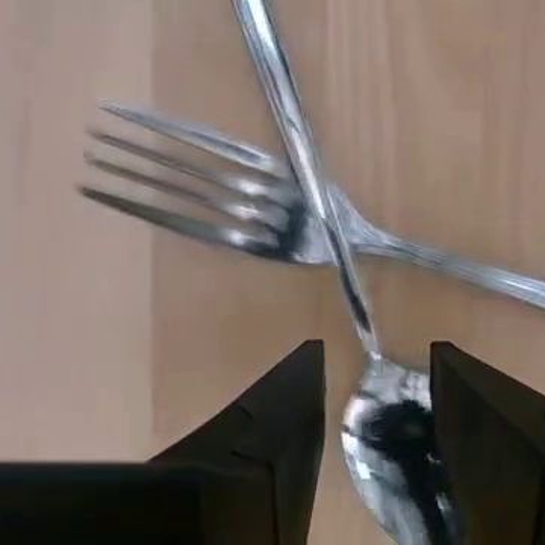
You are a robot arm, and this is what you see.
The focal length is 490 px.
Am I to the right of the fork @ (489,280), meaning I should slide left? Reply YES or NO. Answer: NO
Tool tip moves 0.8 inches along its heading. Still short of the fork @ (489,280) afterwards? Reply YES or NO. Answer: YES
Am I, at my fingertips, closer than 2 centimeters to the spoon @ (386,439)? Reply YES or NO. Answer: NO
